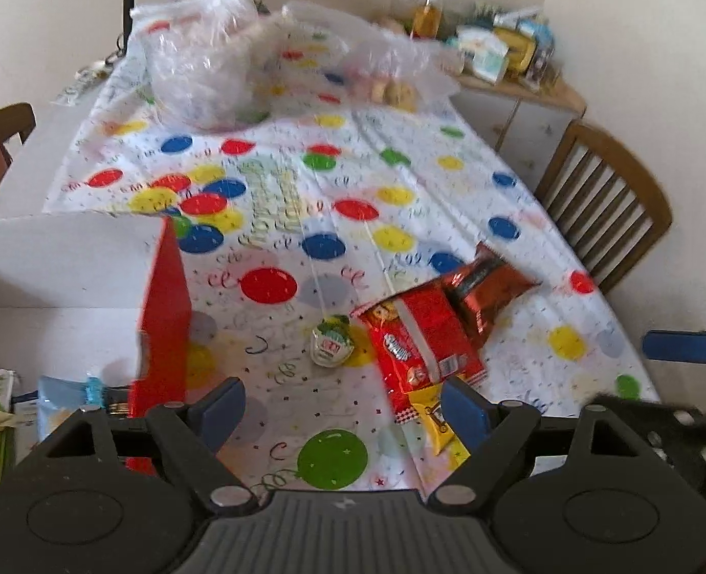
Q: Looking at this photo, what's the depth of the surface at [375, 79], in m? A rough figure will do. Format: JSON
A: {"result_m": 0.62}
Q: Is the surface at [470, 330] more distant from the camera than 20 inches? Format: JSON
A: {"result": false}
